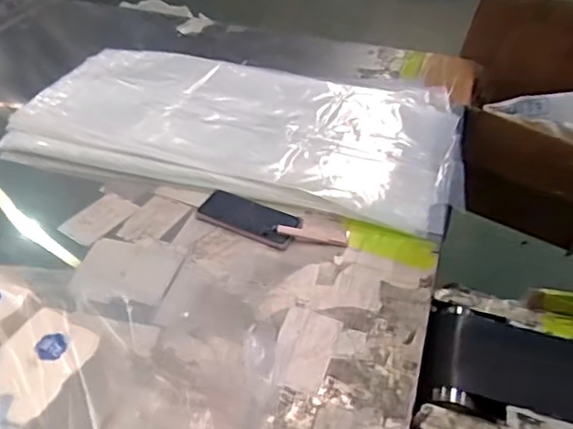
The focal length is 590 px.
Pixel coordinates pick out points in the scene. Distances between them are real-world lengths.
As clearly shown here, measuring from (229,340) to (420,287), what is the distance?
0.291 m

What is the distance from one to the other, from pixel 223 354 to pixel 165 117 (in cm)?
55.7

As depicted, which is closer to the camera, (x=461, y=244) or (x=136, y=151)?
(x=136, y=151)

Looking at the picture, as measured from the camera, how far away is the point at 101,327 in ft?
2.122

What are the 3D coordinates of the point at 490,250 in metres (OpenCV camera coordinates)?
(0.692, 0.121, 2.157)

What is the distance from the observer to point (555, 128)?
134.4 centimetres

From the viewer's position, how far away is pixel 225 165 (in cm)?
104.8

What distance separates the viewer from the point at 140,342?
29.97 inches

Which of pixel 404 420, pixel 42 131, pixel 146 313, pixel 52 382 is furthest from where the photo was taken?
pixel 42 131

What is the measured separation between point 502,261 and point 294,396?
5.256 feet

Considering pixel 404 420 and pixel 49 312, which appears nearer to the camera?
pixel 49 312

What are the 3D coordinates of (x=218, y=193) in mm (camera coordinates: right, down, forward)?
(-118, -37, 1006)

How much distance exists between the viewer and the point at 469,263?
217.0 centimetres

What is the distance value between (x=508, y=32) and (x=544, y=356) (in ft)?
3.034

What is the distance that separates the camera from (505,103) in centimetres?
142.9

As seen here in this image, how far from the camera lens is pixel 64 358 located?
23.23 inches

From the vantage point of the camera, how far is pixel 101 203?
0.981 meters

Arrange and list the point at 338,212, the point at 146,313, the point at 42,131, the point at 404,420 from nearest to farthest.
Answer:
the point at 404,420
the point at 146,313
the point at 338,212
the point at 42,131

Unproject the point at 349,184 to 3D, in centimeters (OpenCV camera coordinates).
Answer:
(10.6, -5.2, 104.0)

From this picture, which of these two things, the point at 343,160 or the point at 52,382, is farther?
the point at 343,160

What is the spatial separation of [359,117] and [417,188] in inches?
8.94

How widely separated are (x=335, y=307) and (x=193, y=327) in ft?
0.654

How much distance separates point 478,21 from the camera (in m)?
1.441
